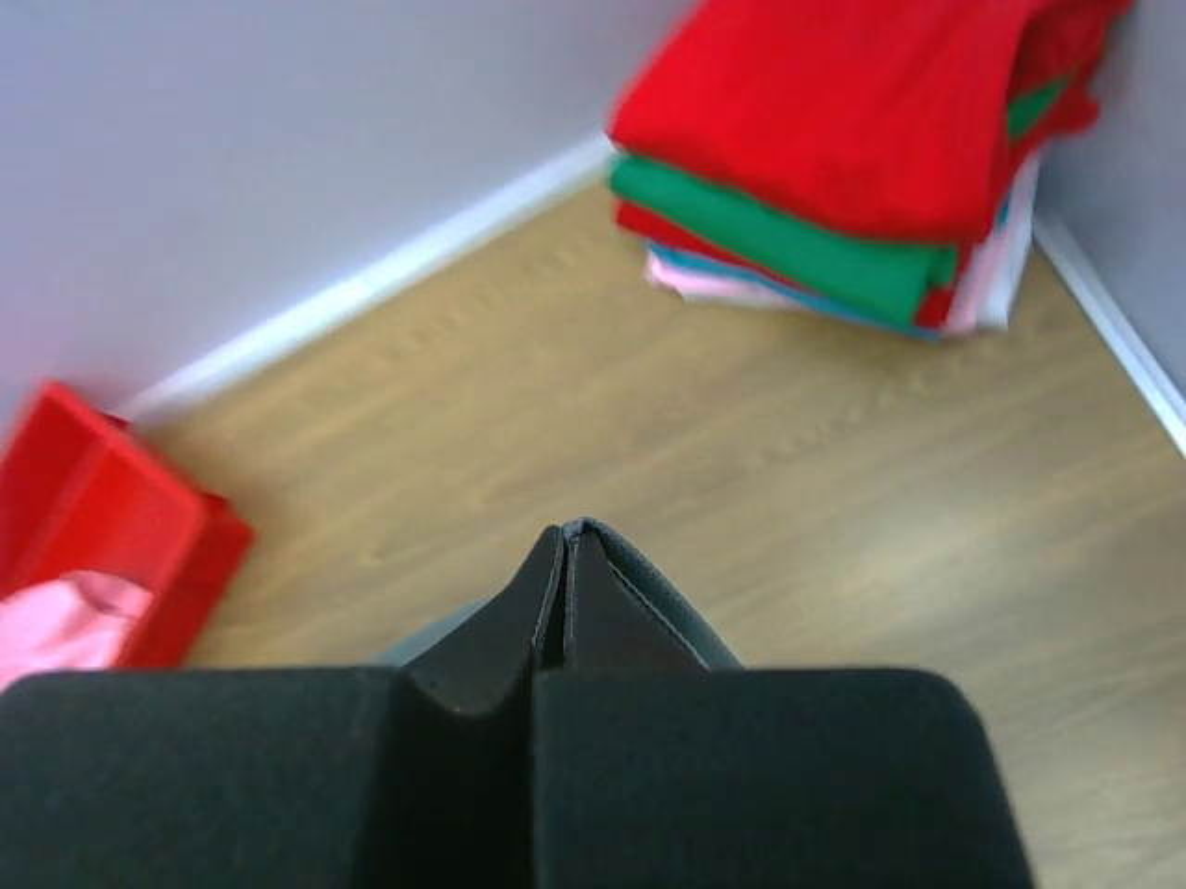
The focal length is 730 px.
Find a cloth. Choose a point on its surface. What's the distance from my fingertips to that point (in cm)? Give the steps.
Where the fingertips would meet: pixel (568, 544), depth ≈ 14.9 cm
Cloth: pixel (899, 87), depth ≈ 38.4 cm
Forward = object depth - fingertip depth = 38.4 - 14.9 = 23.5 cm
Right of the fingertips ≈ 16.7 cm
Down from the fingertips ≈ -21.2 cm
Straight-line distance = √(forward² + right² + down²) = √(23.5² + 16.7² + (-21.2)²) = 35.8 cm
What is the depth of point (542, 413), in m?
0.590
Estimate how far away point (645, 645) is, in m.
0.087
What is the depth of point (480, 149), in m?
0.612
